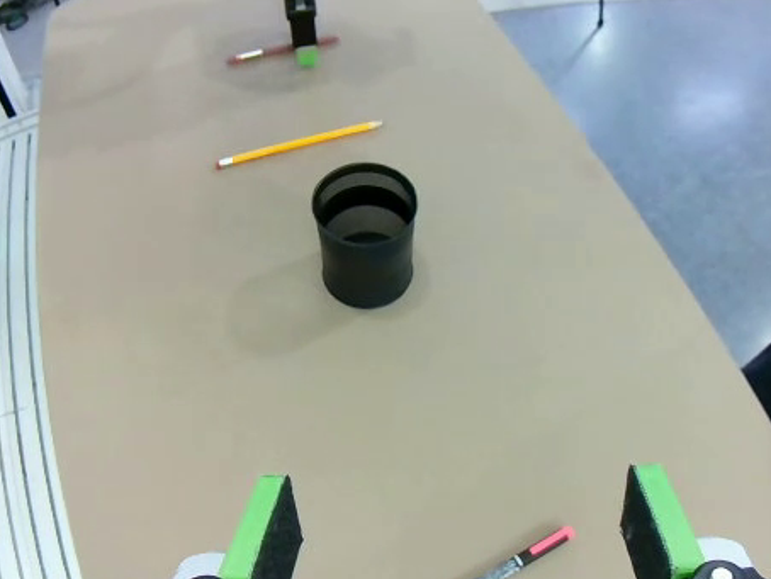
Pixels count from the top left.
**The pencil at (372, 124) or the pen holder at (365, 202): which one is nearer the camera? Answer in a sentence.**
Depth-wise, of the pencil at (372, 124) and the pen holder at (365, 202), the nearer is the pen holder.

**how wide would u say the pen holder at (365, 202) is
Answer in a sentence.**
From the image, the width of the pen holder at (365, 202) is estimated at 0.071 m.

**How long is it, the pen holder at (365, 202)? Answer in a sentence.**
The object referred to as the pen holder at (365, 202) is roughly 0.123 m long.

